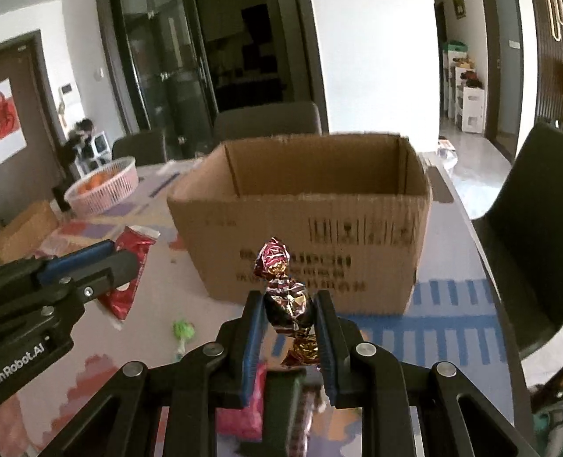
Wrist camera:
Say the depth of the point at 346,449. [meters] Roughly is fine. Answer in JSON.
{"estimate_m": 0.16}
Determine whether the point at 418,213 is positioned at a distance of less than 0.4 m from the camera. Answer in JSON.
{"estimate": true}
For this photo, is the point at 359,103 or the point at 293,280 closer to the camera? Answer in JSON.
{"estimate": "point at 293,280"}
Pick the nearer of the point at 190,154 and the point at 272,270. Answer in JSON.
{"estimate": "point at 272,270"}
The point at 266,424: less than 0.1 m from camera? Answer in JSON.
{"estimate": false}
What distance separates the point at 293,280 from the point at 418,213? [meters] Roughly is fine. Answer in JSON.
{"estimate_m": 0.12}
